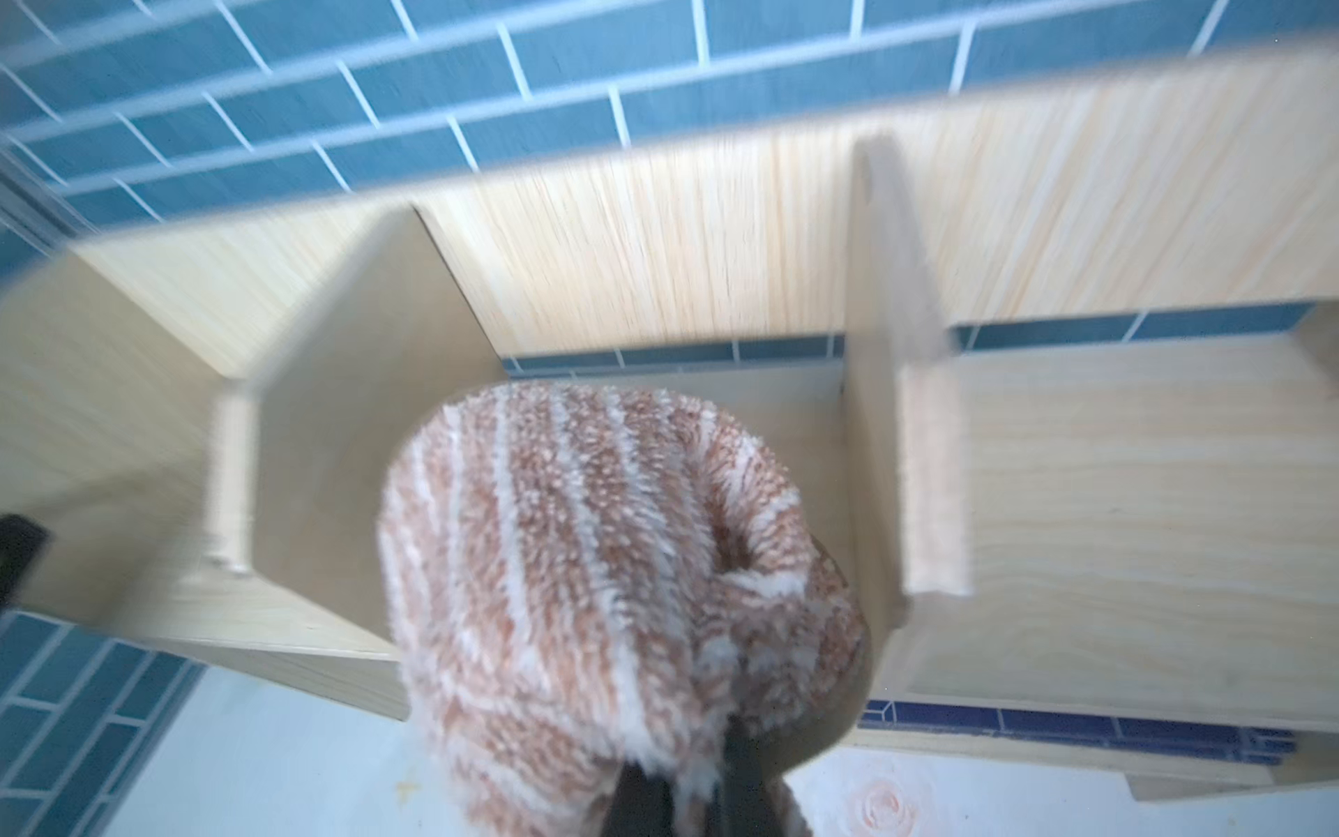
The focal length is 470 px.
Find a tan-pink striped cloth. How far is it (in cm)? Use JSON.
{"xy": [597, 672], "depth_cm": 7.2}
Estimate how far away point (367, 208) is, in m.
0.198
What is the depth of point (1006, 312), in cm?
20.1
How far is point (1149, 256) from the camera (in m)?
0.175
